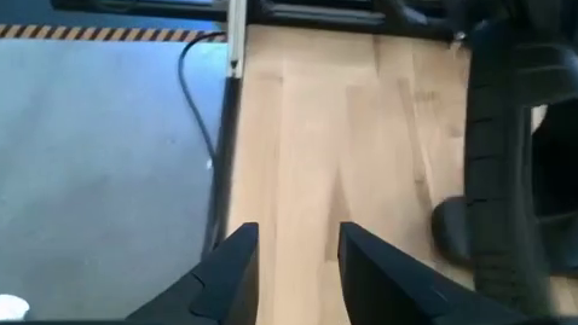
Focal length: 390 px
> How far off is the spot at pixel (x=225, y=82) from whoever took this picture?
51 cm.
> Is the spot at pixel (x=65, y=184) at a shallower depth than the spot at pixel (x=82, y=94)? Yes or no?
Yes.
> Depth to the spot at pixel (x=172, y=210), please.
128 cm.
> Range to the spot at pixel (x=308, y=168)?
46 cm.
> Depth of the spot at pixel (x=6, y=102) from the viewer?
144 cm.
